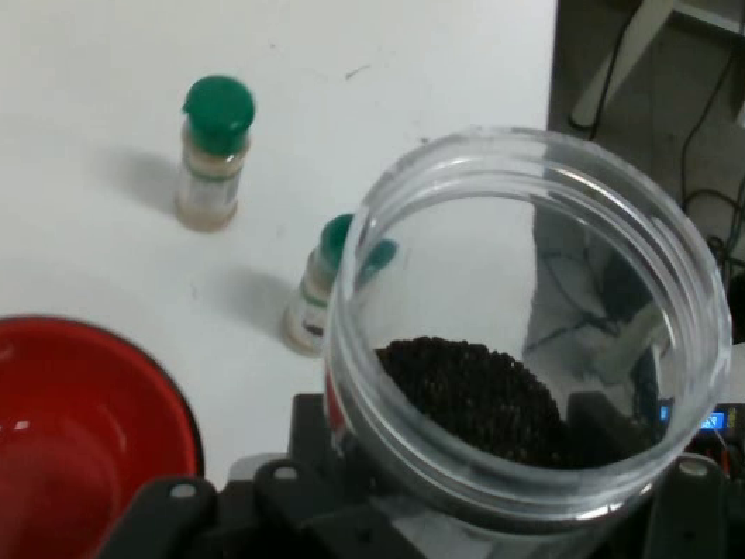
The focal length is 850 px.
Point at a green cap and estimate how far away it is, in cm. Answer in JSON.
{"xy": [220, 109], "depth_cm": 43.9}
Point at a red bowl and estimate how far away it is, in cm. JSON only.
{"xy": [17, 432], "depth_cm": 44.1}
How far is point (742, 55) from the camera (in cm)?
149.0
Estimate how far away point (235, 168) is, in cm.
47.5
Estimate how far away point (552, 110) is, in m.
1.380
